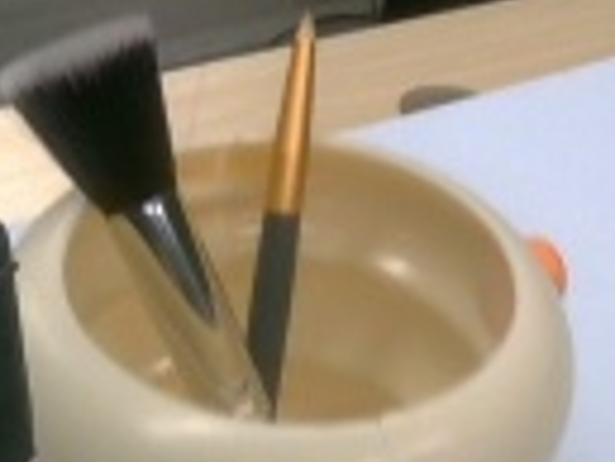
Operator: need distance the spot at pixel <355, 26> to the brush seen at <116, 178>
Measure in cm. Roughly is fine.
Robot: The actual distance between the spot at pixel <355, 26> and the brush seen at <116, 178> is close to 190 cm.
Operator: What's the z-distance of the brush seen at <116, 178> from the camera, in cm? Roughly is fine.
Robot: The range from the camera to the brush seen at <116, 178> is 18 cm.
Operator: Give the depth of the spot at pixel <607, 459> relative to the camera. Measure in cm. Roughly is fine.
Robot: From the lens, the spot at pixel <607, 459> is about 28 cm away.
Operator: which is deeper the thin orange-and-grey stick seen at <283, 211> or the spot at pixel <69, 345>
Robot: Ranking the thin orange-and-grey stick seen at <283, 211> and the spot at pixel <69, 345> by depth, the farther comes out as the thin orange-and-grey stick seen at <283, 211>.
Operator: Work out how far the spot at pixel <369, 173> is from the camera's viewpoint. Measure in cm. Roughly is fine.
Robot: The spot at pixel <369, 173> has a depth from the camera of 21 cm.
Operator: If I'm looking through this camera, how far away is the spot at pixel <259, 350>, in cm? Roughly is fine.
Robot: The distance between the lens and the spot at pixel <259, 350> is 21 cm.
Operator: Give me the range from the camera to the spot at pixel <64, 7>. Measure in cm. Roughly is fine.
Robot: The distance from the camera to the spot at pixel <64, 7> comes out to 175 cm.
